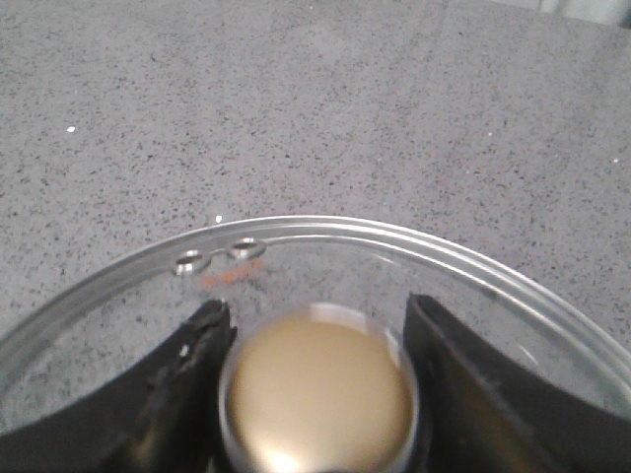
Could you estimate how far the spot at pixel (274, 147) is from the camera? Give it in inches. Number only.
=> 11.5
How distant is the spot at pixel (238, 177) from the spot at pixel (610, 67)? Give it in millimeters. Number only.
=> 323
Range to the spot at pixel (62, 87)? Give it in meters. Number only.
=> 0.319
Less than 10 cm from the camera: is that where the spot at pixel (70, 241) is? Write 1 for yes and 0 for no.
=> 0
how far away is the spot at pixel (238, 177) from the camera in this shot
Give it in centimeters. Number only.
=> 27.0
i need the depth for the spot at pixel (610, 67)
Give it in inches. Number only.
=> 15.6
